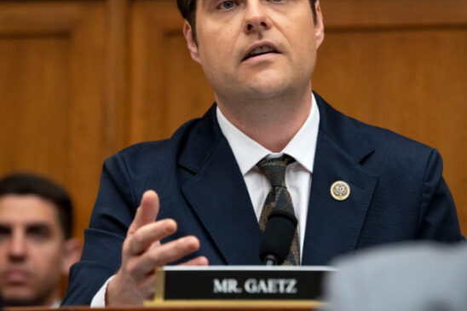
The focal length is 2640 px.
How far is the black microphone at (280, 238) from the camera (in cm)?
269.6
